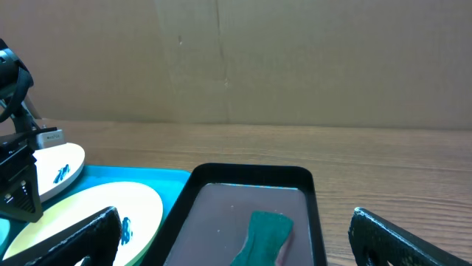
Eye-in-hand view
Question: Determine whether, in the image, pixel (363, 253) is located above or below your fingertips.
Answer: Below

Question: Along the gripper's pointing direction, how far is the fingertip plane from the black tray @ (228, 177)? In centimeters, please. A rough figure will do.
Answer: Around 26 centimeters

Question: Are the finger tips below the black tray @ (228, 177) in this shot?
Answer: Yes

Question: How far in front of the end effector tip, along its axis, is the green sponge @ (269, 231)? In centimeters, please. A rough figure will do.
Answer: Around 14 centimeters

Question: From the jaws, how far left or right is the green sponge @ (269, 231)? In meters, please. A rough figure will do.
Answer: Right 0.04 meters

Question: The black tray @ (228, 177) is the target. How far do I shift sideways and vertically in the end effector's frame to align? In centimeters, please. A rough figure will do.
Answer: Left 1 centimeter, then down 16 centimeters

